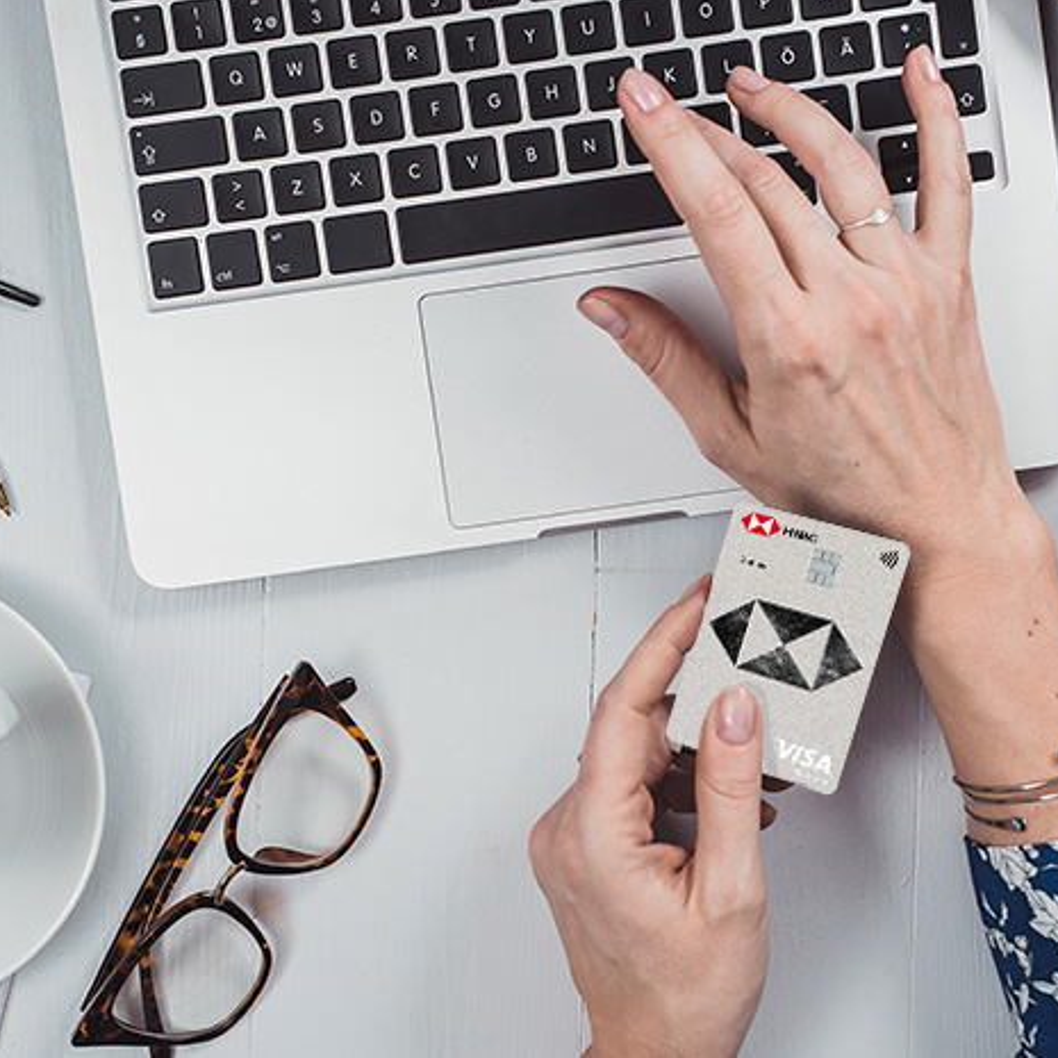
Width of the credit card @ 792,638 please.
Options: 29 millimeters | 51 millimeters
=> 51 millimeters
The credit card @ 792,638 — real length?
Options: 150 millimeters | 74 millimeters
=> 74 millimeters
What depth would a depth sensor at the camera report for the credit card @ 792,638?
Options: 484 millimeters | 810 millimeters
=> 484 millimeters
